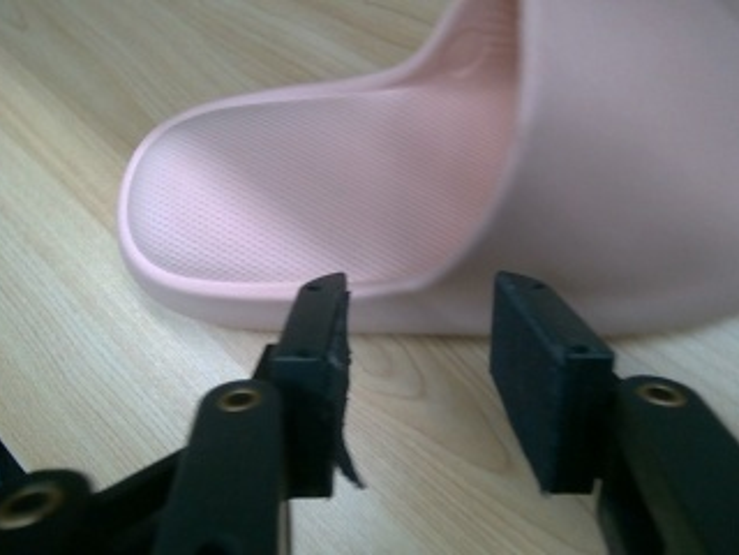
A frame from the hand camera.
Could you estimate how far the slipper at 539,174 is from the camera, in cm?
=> Somewhere near 11.4 cm.
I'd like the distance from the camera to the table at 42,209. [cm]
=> 21.7 cm, roughly.
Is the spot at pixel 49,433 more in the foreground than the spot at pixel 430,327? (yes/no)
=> no
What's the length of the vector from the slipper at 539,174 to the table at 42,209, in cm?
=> Just about 20.7 cm.
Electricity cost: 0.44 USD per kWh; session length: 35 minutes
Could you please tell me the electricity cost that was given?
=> 0.44 USD per kWh
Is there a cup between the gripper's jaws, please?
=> No, there is no cup between the gripper's jaws.
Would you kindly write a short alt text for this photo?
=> Open gripper beside a pink slipper
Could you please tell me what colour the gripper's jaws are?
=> The gripper's jaws are black.
